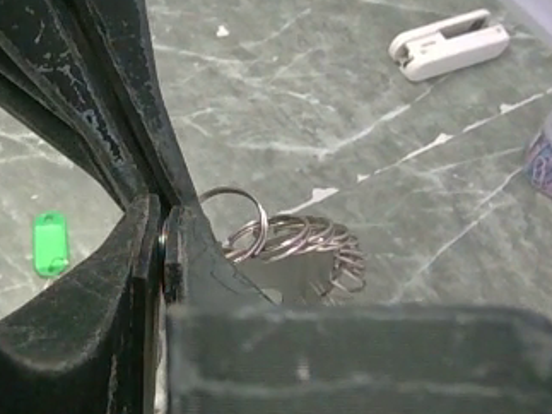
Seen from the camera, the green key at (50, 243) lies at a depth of 451 mm.
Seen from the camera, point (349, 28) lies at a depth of 611 mm.
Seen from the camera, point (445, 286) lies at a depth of 496 mm.
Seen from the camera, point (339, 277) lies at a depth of 480 mm.
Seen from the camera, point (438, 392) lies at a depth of 33 mm.
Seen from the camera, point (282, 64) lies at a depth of 575 mm.
